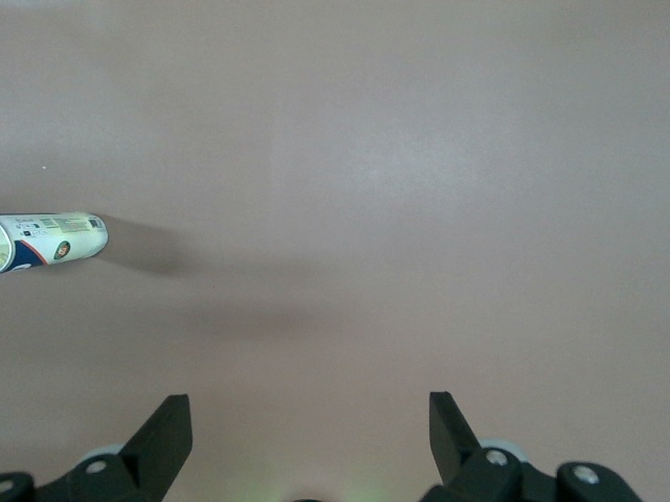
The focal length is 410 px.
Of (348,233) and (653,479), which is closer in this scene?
(348,233)

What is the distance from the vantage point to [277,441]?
713 mm

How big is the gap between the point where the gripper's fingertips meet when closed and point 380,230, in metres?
0.515

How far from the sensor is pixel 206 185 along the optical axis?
658 mm

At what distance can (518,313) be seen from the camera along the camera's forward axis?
2.225 ft

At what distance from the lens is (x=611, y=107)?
63.2 centimetres

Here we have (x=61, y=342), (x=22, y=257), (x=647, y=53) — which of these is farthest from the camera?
(x=61, y=342)

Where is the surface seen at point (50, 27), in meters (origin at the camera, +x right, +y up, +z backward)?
(-0.449, 0.353, -0.630)

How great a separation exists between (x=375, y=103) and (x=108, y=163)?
1.453ft

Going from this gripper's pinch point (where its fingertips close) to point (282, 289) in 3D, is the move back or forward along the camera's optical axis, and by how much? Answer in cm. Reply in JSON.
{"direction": "forward", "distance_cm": 51.4}

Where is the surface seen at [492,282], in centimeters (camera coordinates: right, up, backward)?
(25.8, -5.0, -67.2)

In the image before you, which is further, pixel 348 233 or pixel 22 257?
pixel 348 233

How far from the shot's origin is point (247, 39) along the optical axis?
628mm

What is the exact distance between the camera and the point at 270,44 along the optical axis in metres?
0.628

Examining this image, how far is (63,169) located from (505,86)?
0.723 m

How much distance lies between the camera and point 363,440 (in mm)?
710

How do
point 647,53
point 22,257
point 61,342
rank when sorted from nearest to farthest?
point 22,257
point 647,53
point 61,342

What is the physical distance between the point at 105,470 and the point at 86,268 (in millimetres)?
682

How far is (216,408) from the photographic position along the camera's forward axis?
706mm

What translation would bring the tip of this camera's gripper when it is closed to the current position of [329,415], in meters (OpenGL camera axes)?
(-0.003, -0.225, -0.541)

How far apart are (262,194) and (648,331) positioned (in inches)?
27.06

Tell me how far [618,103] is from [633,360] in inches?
16.86

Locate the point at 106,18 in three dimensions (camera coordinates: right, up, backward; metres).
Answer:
(-0.361, 0.367, -0.627)

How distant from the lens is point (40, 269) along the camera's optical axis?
2.225 feet

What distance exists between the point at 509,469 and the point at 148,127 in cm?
69.7

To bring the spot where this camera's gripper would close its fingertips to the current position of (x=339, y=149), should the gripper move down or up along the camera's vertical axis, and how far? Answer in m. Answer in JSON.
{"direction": "up", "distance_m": 0.226}

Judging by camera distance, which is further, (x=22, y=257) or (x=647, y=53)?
(x=647, y=53)
